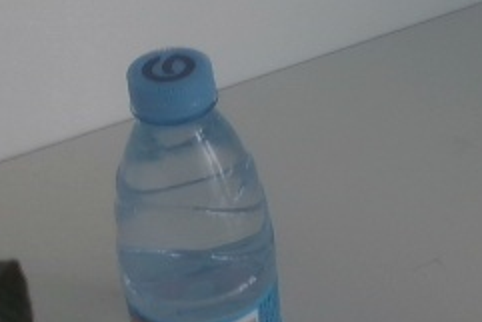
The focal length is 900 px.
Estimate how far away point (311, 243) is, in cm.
51.3
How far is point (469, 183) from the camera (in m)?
0.550
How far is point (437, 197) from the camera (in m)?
0.541
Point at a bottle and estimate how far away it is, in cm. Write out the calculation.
Pixel: (195, 225)
Endpoints: (118, 237), (270, 224)
Size in pixels = sqrt((270 - 118)**2 + (237 - 224)**2) = 153 px
Physical size ~ 6.2 cm
Distance from the camera = focal length * physical size / size in pixels = 900 * 6.2 / 153 = 36.5 cm
